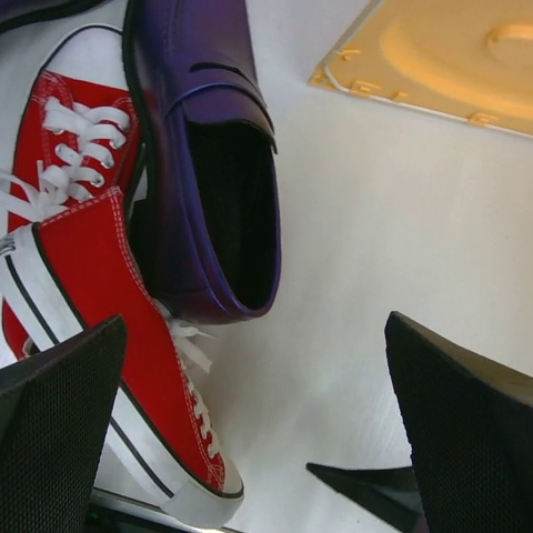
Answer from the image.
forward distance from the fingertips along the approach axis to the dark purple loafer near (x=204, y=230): 10 centimeters.
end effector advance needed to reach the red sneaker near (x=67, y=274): 6 centimeters.
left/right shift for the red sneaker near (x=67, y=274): Left by 10 centimeters.
